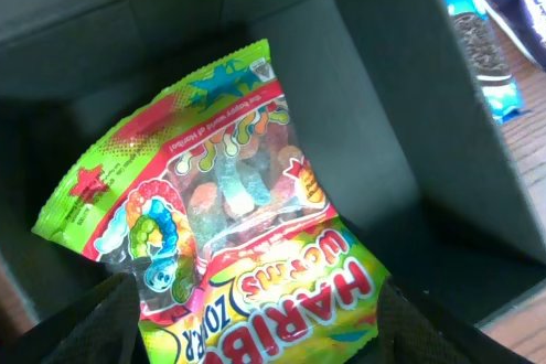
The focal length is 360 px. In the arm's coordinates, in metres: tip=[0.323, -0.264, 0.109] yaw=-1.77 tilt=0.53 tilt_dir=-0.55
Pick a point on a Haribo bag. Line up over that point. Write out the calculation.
Haribo bag: at (190, 203)
Where the gripper would land: (218, 239)
Error right in the image ≈ -0.015 m
Error up in the image ≈ 0.018 m
Image right, in the arm's axes = (cos(yaw), sin(yaw)) = (cos(-1.77), sin(-1.77)) = (-0.198, -0.980)
Image up, in the arm's axes = (-sin(yaw), cos(yaw)) = (0.980, -0.198)
Move = error right × image right + error up × image up = -0.015 × (-0.198, -0.980) + 0.018 × (0.980, -0.198) = (0.021, 0.011) m
Target = tip + move = (0.323, -0.264) + (0.021, 0.011) = (0.344, -0.253) m
Distance to move = √(0.021² + 0.011²) = 0.024 m
Lined up already (within 0.02 m)? 0.024 ≥ 0.02, so no
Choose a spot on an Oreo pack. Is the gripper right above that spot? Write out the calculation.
Oreo pack: at (464, 1)
Where the gripper would land: (218, 239)
Error right in the image ≈ 0.131 m
Error up in the image ≈ 0.128 m
Image right, in the arm's axes = (cos(yaw), sin(yaw)) = (cos(-1.77), sin(-1.77)) = (-0.198, -0.980)
Image up, in the arm's axes = (-sin(yaw), cos(yaw)) = (0.980, -0.198)
Move = error right × image right + error up × image up = 0.131 × (-0.198, -0.980) + 0.128 × (0.980, -0.198) = (0.100, -0.154) m
Target = tip + move = (0.323, -0.264) + (0.100, -0.154) = (0.423, -0.418) m
Distance to move = √(0.100² + (-0.154)²) = 0.184 m
Lined up (within 0.02 m)? 0.184 ≥ 0.02, so no
